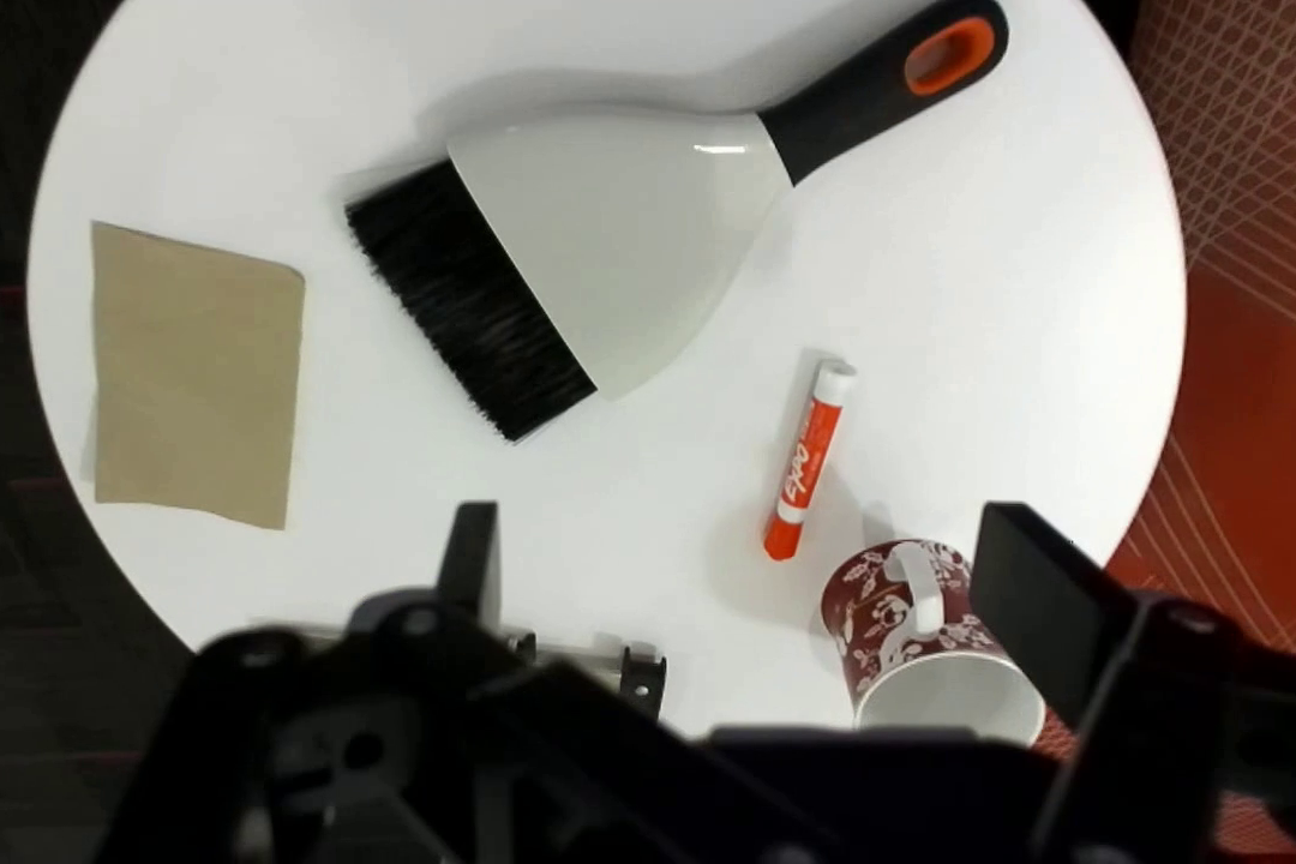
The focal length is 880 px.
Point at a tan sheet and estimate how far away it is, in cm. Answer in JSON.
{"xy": [195, 379], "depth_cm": 47.2}
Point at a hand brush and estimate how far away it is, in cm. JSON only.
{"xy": [623, 258], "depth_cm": 39.5}
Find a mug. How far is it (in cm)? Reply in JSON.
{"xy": [881, 613], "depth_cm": 45.5}
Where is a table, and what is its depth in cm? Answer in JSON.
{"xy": [1054, 324], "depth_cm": 43.3}
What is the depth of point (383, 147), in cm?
40.6
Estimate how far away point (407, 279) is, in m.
0.41
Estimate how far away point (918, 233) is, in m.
0.41
